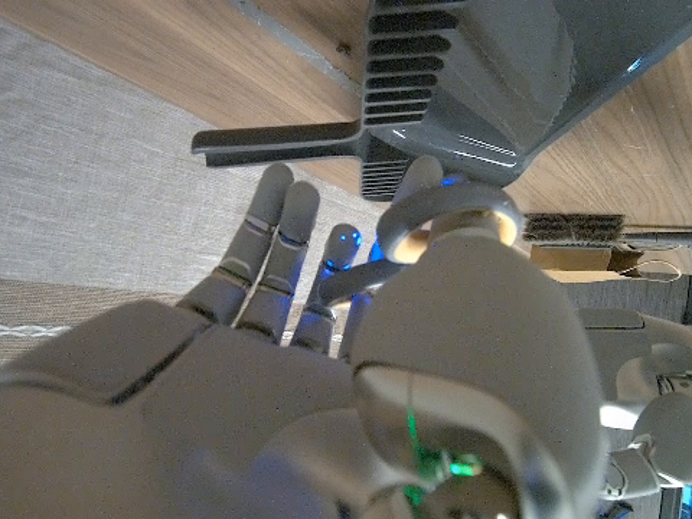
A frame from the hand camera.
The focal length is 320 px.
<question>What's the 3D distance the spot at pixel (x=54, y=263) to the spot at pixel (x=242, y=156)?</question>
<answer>About 318 millimetres.</answer>
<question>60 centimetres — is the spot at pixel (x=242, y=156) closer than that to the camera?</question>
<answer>Yes.</answer>
